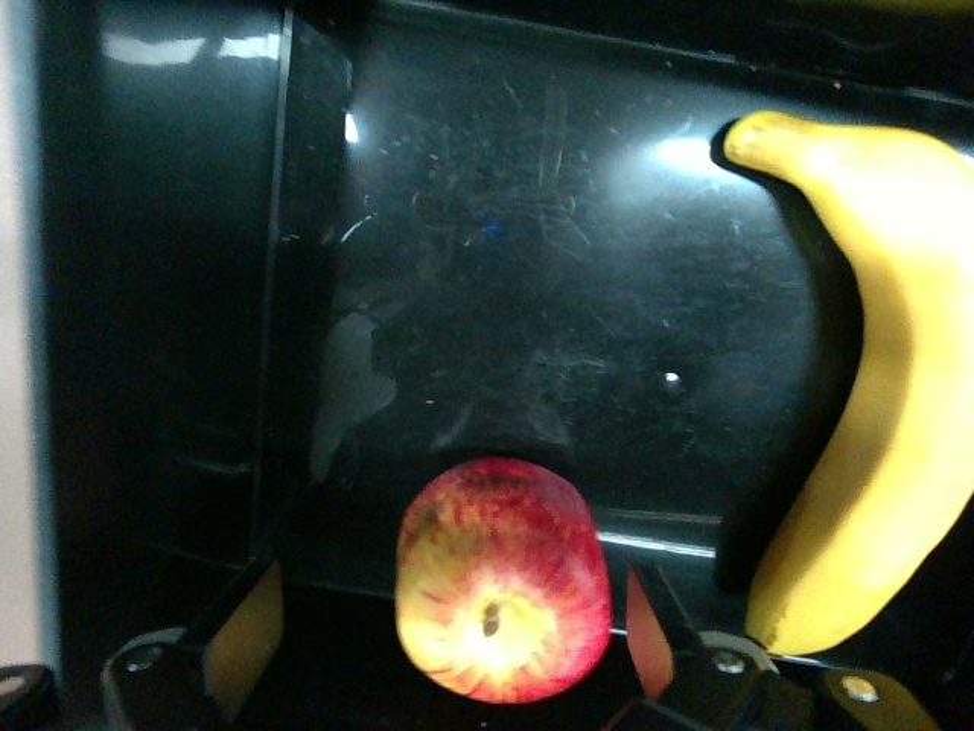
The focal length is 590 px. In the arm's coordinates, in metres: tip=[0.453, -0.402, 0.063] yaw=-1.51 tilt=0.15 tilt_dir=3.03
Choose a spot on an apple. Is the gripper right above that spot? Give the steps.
Apple: pixel (502, 580)
Going straight down, the gripper lands at: (455, 588)
Error right in the image ~ 0.013 m
Error up in the image ~ 0.001 m
Image right, in the arm's axes = (cos(yaw), sin(yaw)) = (cos(-1.51), sin(-1.51)) = (0.061, -0.998)
Image up, in the arm's axes = (-sin(yaw), cos(yaw)) = (0.998, 0.061)
Move = error right * image right + error up * image up = 0.013 * (0.061, -0.998) + 0.001 * (0.998, 0.061) = (0.002, -0.013) m
Target = tip + move = (0.453, -0.402) + (0.002, -0.013) = (0.455, -0.415) m
Distance to move = sqrt(0.002**2 + (-0.013)**2) = 0.013 m
Lined up (within 0.02 m)? 0.013 < 0.02, so yes
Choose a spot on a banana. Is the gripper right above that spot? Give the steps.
Banana: pixel (860, 383)
Going straight down, the gripper lands at: (455, 588)
Error right in the image ~ 0.135 m
Error up in the image ~ 0.046 m
Image right, in the arm's axes = (cos(yaw), sin(yaw)) = (cos(-1.51), sin(-1.51)) = (0.061, -0.998)
Image up, in the arm's axes = (-sin(yaw), cos(yaw)) = (0.998, 0.061)
Move = error right * image right + error up * image up = 0.135 * (0.061, -0.998) + 0.046 * (0.998, 0.061) = (0.054, -0.132) m
Target = tip + move = (0.453, -0.402) + (0.054, -0.132) = (0.507, -0.534) m
Distance to move = sqrt(0.054**2 + (-0.132)**2) = 0.143 m
Lined up (within 0.02 m)? 0.143 >= 0.02, so no
